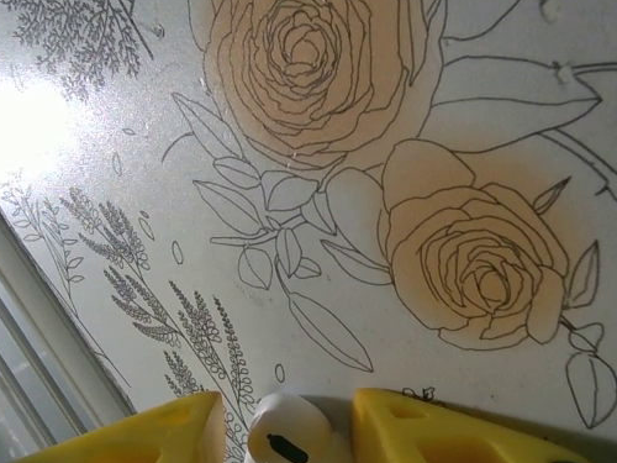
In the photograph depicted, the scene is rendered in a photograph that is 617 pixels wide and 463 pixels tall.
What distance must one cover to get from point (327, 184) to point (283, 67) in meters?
0.021

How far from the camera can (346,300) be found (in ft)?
0.285

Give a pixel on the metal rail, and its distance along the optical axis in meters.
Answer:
[10,291], 0.165 meters

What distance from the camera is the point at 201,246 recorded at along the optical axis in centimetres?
10.2

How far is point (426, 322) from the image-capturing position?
0.262ft

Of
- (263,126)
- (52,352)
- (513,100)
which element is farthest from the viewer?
(52,352)

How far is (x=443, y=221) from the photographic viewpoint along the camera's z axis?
0.239 ft

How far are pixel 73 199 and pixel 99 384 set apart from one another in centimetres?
6.7

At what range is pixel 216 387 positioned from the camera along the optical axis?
0.115m

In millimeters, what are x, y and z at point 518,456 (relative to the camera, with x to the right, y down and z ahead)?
(28, 30, 66)

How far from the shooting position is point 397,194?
75mm

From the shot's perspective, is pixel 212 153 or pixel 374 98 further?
pixel 212 153

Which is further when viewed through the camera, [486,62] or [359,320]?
[359,320]

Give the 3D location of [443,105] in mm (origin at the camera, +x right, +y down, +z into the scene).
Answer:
(19, -17, 67)

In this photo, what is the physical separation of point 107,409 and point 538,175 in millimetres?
147

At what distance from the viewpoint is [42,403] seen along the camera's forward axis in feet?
0.580

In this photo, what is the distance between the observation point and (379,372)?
0.289 ft

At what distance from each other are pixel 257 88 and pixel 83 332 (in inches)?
3.94
